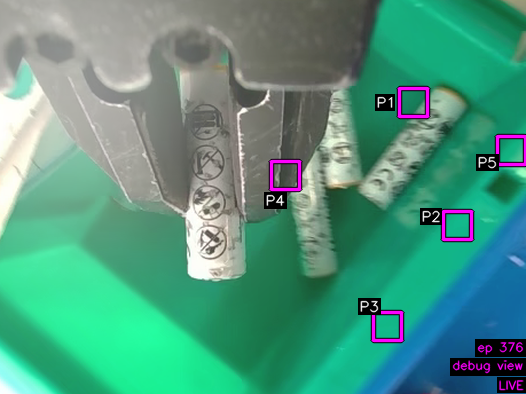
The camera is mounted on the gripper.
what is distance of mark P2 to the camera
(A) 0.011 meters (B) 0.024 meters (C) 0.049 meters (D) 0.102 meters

(D)

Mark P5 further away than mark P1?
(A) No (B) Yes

(A)

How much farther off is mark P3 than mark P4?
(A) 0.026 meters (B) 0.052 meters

(A)

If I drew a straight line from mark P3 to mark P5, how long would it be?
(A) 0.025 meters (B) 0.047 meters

(B)

